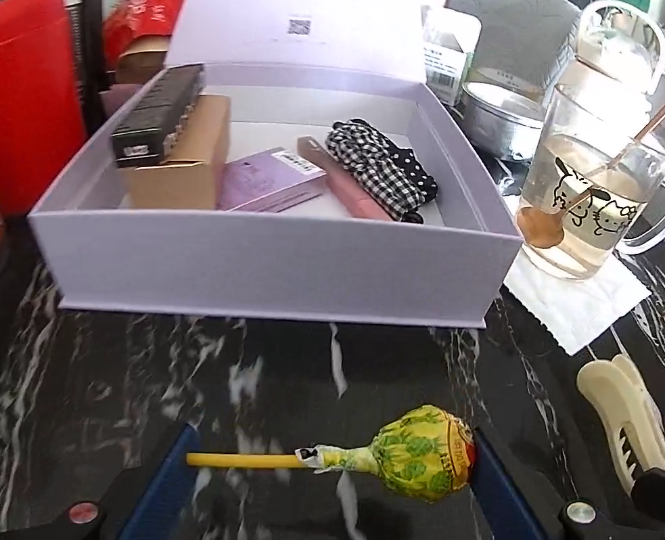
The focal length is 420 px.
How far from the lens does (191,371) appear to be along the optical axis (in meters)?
0.168

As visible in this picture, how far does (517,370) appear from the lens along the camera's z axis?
0.187 metres

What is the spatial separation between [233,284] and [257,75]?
0.221m

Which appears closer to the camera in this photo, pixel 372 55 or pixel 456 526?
pixel 456 526

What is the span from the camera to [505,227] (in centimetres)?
18.5

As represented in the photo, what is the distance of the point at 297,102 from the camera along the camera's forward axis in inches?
13.24

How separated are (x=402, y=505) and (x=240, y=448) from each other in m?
0.066

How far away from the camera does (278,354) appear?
0.589 feet

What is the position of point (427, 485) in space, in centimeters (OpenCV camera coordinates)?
(2.5, 5.4, 9.3)

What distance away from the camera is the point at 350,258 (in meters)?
0.172

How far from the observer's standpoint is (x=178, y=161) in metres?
0.185

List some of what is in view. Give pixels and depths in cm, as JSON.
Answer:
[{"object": "checkered cloth", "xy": [384, 166], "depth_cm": 24.8}, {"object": "yellow-green wrapped lollipop", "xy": [398, 459], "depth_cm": 9.6}, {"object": "red tin", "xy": [12, 95], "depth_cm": 18.1}, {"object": "open lilac box", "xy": [276, 264], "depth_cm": 17.3}, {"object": "white napkin", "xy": [580, 298], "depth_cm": 23.2}, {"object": "black marble table", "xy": [127, 373], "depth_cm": 16.2}]

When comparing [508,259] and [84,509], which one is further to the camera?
[508,259]

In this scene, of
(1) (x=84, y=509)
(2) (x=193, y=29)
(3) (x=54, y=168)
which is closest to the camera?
(1) (x=84, y=509)

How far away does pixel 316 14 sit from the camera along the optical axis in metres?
0.326

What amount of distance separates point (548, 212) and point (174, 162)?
208 mm

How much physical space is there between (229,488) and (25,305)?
0.498ft

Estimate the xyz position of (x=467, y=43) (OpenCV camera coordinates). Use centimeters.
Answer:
(16.0, -27.5, 42.8)
